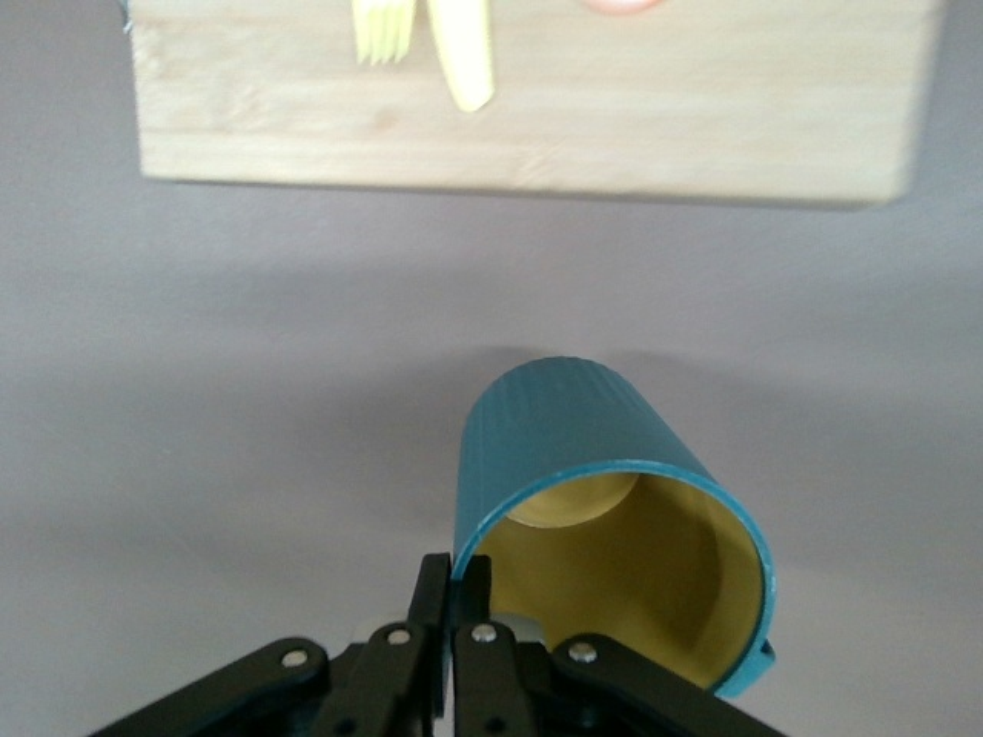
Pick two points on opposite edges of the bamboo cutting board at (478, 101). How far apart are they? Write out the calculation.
True size ≈ 32.8 cm
Opposite edges: (137, 101), (920, 101)
Apparent size = 920 − 137 = 783 px
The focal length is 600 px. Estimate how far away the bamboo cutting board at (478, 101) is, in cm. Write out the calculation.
Depth = focal length × true size ÷ apparent size = 600 × 32.8 ÷ 783 = 25.1 cm
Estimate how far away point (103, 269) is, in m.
0.31
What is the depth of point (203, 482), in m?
0.32
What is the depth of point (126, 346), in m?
0.31
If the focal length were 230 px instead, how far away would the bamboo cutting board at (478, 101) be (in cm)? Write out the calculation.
Depth = focal length × true size ÷ apparent size = 230 × 32.8 ÷ 783 = 9.6 cm
